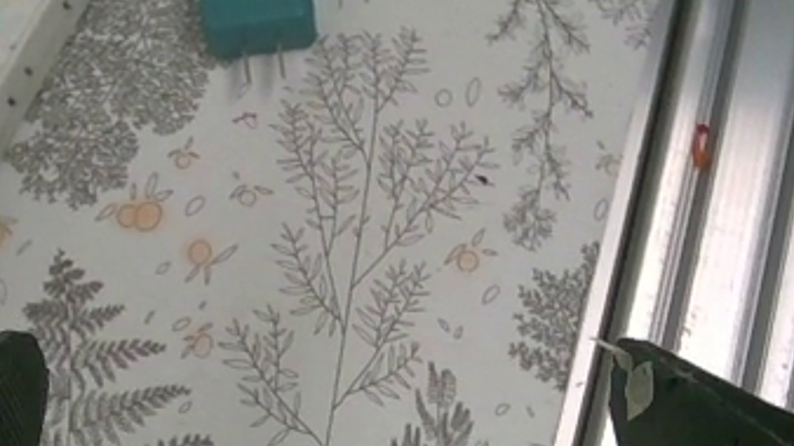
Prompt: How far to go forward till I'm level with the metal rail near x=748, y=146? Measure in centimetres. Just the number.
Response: 16.1

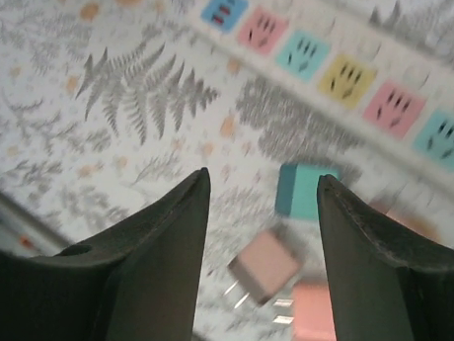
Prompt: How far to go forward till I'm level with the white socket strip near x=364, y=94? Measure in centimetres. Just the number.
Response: 13.1

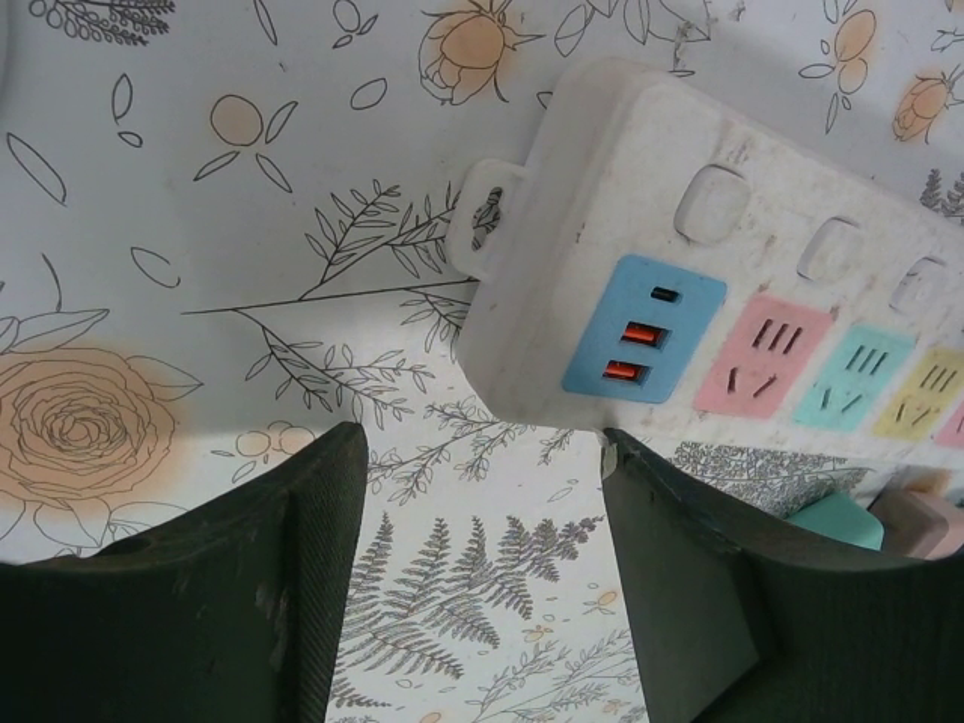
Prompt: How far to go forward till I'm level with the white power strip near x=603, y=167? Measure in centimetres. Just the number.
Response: 1.7

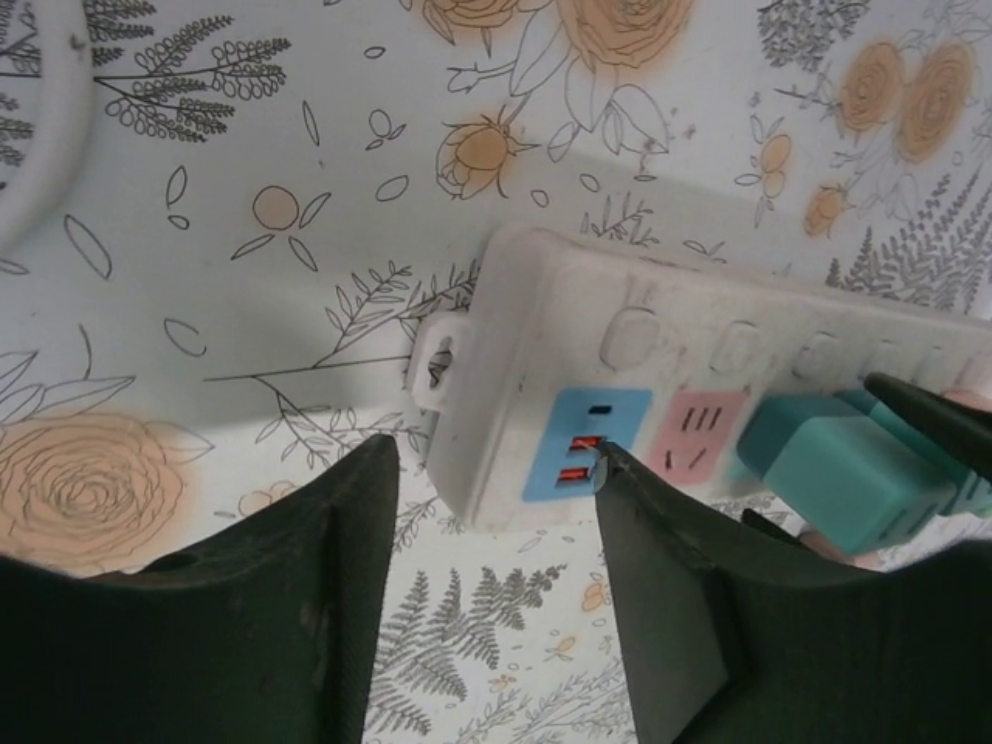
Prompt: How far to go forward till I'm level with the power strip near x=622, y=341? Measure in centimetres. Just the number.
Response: 2.1

